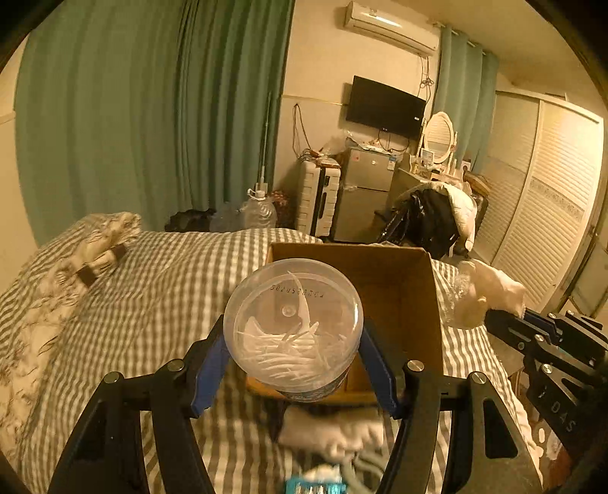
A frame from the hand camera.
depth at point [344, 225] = 1.87 m
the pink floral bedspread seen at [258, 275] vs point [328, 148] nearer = Not visible
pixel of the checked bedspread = [160, 289]
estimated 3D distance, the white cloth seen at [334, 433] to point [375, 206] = 1.84 m
